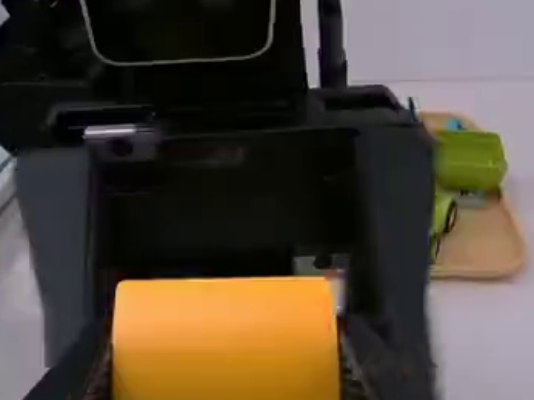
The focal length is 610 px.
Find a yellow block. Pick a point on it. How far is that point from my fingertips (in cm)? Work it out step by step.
Where the fingertips would meet: at (232, 349), depth ≈ 9.5 cm
Yellow block: at (223, 363), depth ≈ 8.2 cm
Ahead = object depth − fingertip depth = 8.2 − 9.5 = -1.3 cm
Right of the fingertips ≈ -0.1 cm
Down from the fingertips ≈ -0.3 cm
Total distance = √(ahead² + right² + down²) = √((-1.3)² + (-0.1)² + (-0.3)²) = 1.3 cm
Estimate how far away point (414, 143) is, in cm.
15.0
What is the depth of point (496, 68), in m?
0.794
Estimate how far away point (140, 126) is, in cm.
16.2
